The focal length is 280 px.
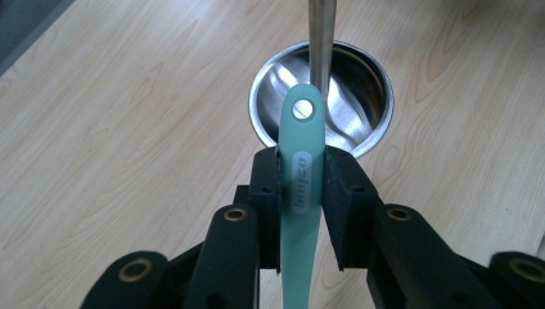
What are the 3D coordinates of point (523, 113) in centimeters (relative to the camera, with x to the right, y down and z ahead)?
(23.9, -3.8, 26.1)

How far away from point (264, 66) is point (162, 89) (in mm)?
120

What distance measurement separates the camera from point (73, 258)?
0.269 m

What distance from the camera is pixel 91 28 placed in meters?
0.366

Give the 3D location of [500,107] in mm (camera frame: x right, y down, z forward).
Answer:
(221, -45, 266)

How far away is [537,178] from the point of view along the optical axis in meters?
0.243

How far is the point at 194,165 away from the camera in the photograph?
0.285 metres

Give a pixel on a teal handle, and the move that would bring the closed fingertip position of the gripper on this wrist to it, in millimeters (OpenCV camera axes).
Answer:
(300, 168), offset (0, -2, -10)

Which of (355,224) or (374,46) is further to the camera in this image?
(374,46)

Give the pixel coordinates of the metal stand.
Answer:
[321,83]

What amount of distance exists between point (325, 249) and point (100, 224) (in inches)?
8.71

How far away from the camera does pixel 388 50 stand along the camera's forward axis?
0.989 feet

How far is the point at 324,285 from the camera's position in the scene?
0.235m

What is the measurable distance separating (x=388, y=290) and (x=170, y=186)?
0.251 metres

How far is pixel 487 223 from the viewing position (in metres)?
0.236

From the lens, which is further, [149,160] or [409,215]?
[149,160]

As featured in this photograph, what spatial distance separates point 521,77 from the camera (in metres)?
0.273

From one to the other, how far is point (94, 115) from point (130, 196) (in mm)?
114

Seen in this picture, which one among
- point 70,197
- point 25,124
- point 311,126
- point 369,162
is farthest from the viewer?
point 25,124
